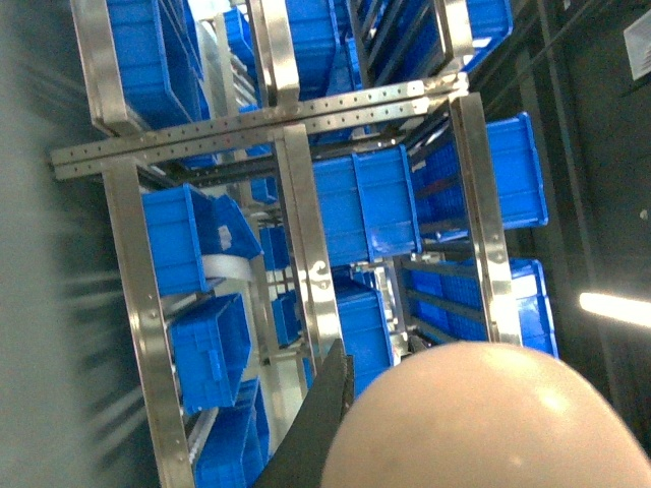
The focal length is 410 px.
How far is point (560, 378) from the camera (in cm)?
6.5
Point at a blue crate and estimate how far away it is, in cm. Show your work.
Position in the image: (364, 193)
Edge pixels: (359, 155), (376, 257)
Size in pixels = √((376 − 359)² + (257 − 155)²) = 103 px
Real size ≈ 33.8 cm
Depth = focal length × real size ÷ size in pixels = 410 × 33.8 ÷ 103 = 134.5 cm
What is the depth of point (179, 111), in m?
1.408
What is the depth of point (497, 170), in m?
1.281
